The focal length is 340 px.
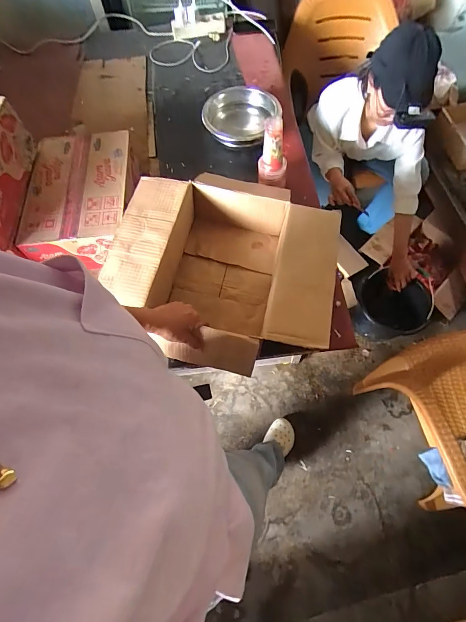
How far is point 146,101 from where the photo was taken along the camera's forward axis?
111.1 centimetres

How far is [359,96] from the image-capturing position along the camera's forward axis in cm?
106.0

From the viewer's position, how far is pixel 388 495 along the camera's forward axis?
121.8cm

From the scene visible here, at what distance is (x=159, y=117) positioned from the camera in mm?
1102

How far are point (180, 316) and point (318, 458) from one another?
0.953 metres

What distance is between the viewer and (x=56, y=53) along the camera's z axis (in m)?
1.113

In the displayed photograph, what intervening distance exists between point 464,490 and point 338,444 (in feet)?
1.680

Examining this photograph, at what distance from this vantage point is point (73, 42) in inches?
45.47

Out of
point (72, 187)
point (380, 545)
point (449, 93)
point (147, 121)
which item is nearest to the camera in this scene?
point (72, 187)

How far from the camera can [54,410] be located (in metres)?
0.212

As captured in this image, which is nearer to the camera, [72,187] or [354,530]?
[72,187]

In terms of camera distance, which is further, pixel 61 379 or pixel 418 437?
pixel 418 437

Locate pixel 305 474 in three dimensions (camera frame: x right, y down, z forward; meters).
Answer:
(0.272, 0.612, 1.267)

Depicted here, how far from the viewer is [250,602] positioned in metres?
1.103

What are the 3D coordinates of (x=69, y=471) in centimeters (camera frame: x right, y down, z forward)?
(-9.5, 9.3, 19.7)

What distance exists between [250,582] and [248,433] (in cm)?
46.6

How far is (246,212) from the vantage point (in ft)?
2.653

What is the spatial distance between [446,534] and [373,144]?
1.319 m

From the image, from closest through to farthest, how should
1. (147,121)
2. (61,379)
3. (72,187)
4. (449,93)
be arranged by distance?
1. (61,379)
2. (72,187)
3. (147,121)
4. (449,93)

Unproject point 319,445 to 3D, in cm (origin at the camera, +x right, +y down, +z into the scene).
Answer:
(33.4, 51.9, 130.9)

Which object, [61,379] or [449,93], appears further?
[449,93]

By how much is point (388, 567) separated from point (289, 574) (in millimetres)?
336

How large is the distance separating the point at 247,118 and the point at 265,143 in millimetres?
300
